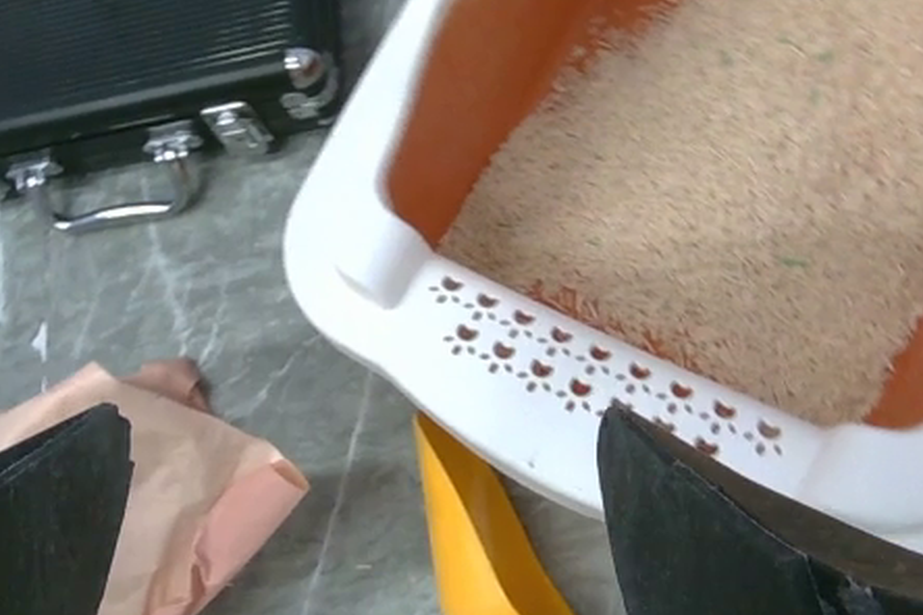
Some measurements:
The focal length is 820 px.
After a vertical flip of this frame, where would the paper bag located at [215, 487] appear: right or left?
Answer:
left
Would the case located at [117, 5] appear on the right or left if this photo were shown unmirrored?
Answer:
left
